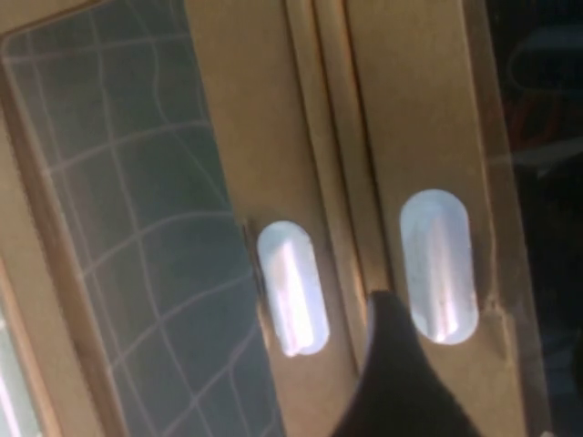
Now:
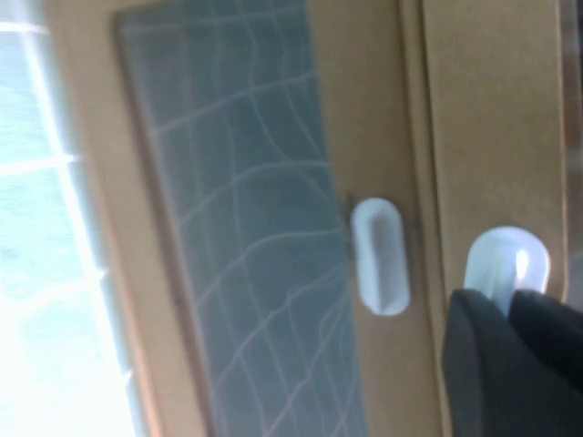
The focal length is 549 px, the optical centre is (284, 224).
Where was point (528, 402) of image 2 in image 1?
on the gripper
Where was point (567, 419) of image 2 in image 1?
on the gripper
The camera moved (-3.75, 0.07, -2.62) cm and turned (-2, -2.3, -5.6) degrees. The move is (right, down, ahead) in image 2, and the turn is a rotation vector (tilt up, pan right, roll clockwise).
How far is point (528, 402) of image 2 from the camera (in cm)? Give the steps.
Same point in image 1: it moves with the camera, so can't triangulate
Depth ≈ 4.5 cm
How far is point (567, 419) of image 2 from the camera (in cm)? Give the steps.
Same point in image 1: it moves with the camera, so can't triangulate
Depth ≈ 4.6 cm
